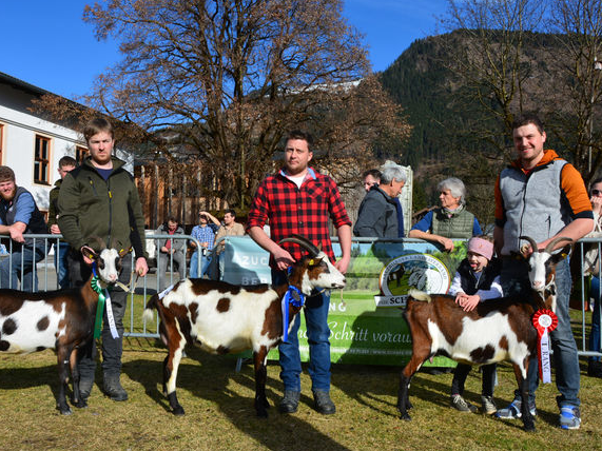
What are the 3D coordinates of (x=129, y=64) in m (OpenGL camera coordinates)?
(-7.18, 6.72, -22.59)

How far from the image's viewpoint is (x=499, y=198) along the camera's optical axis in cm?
448

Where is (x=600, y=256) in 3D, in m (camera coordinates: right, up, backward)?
(3.21, -0.33, -5.95)

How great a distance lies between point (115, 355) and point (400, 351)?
3028 millimetres

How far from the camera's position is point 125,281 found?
4.96 m

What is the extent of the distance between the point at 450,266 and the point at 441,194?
798 millimetres

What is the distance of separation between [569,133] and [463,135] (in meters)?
4.09

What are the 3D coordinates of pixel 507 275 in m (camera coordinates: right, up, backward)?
(1.68, -0.41, -4.50)

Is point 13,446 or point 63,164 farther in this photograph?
point 63,164

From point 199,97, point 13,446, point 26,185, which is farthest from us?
point 26,185

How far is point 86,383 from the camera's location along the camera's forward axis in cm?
482

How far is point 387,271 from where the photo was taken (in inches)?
240

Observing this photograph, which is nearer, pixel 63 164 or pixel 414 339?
pixel 414 339

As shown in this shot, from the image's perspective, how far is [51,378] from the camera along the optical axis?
560 cm

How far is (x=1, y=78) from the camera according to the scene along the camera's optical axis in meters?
24.0

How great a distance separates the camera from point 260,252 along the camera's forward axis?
247 inches

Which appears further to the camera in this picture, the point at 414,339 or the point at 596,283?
the point at 596,283

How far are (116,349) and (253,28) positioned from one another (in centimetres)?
2060

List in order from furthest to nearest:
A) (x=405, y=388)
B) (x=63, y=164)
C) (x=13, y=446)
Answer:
1. (x=63, y=164)
2. (x=405, y=388)
3. (x=13, y=446)

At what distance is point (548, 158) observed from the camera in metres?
4.16

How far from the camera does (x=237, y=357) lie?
663cm

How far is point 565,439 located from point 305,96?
2030 centimetres

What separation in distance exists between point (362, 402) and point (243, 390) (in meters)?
1.18
